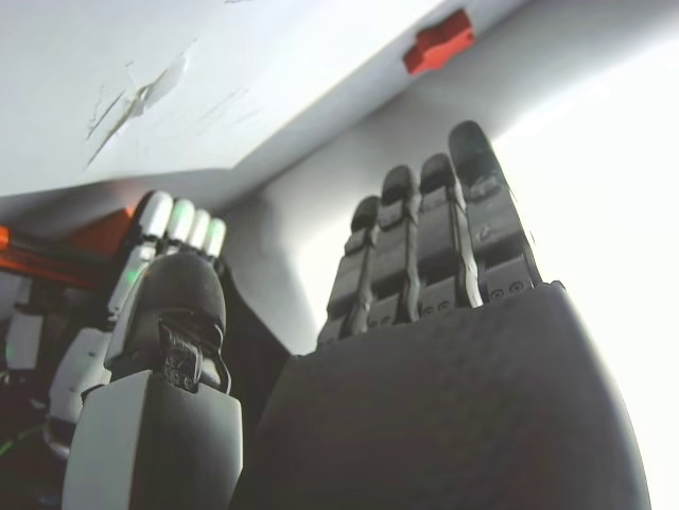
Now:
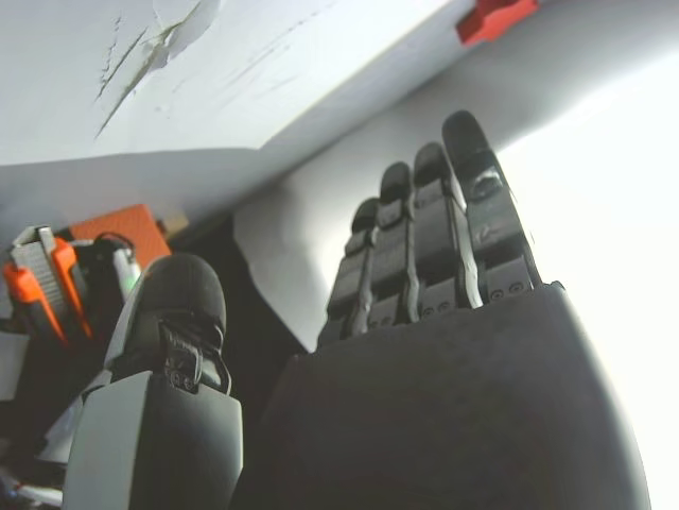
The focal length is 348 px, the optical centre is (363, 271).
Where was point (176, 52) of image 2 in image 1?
[151, 104]
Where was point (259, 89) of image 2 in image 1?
[226, 122]
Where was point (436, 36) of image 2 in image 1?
[385, 68]
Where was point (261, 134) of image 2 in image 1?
[233, 156]
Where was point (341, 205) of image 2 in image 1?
[317, 213]
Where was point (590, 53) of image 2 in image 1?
[526, 76]
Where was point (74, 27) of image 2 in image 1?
[68, 94]
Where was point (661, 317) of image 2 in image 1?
[603, 309]
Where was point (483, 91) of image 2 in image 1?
[436, 110]
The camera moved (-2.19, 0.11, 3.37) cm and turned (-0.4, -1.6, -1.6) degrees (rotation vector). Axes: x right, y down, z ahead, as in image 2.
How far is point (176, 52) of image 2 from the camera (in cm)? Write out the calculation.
Same point in image 1: (151, 104)
Lens distortion: small
Corrected for the turn = (151, 104) rotated by (0.4, 1.6, 1.6) degrees = (168, 98)
Parallax in y = 98 - 52 = 46 px
Pixels from centre = 98 - 271 = -173 px
Depth = (focal length * move down - pixels from centre * move ahead) / parallax = (348 * 0.11 - (-173) * 3.37) / 46 = (38.28 - (-583.01)) / 46 = 621.29 / 46 = 13.5 cm
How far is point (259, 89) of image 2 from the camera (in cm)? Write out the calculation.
Same point in image 1: (226, 122)
Lens distortion: small
Corrected for the turn = (226, 122) rotated by (0.4, 1.6, 1.6) degrees = (241, 117)
Parallax in y = 117 - 89 = 28 px
Pixels from centre = 117 - 271 = -154 px
Depth = (focal length * move down - pixels from centre * move ahead) / parallax = (348 * 0.11 - (-154) * 3.37) / 28 = (38.28 - (-518.98)) / 28 = 557.26 / 28 = 19.9 cm
